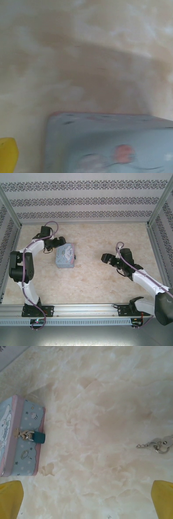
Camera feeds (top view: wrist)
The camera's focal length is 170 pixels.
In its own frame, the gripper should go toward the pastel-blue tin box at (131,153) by 0.6 inches right and 0.3 inches down.
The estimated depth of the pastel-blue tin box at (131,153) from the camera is 3.9 inches.
